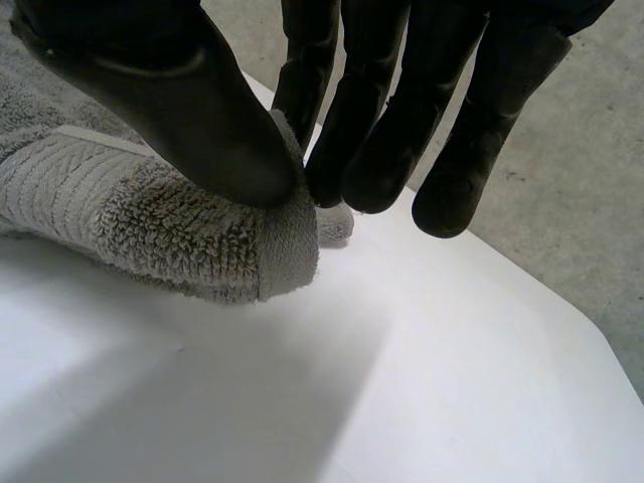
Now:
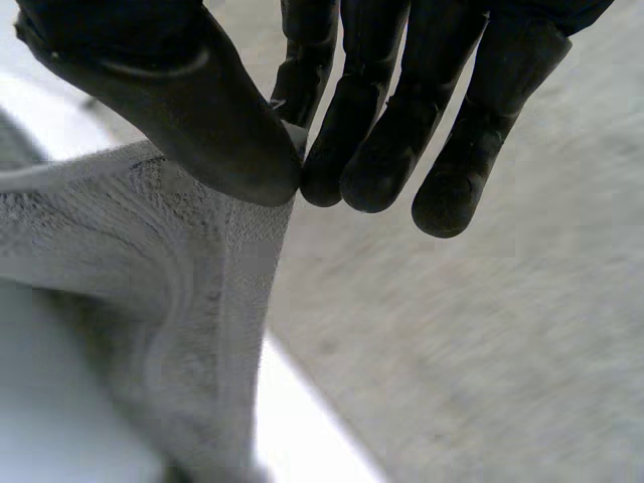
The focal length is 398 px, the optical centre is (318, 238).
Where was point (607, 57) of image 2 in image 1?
out of view
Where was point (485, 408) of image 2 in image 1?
[564, 127]
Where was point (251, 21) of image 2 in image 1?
out of view
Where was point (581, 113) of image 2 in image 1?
out of view
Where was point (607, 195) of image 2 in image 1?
out of view
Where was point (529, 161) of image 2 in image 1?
out of view
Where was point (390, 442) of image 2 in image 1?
hidden
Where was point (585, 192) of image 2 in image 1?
out of view
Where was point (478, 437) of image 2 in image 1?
[559, 156]
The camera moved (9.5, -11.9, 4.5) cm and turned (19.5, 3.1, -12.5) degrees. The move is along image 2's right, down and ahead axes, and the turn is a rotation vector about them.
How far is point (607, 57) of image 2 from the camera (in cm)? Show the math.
Match in image 1: out of view, so can't triangulate
Depth ≈ 54.6 cm
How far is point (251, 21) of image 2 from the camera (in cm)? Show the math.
Match in image 1: out of view, so can't triangulate
Depth ≈ 77.2 cm
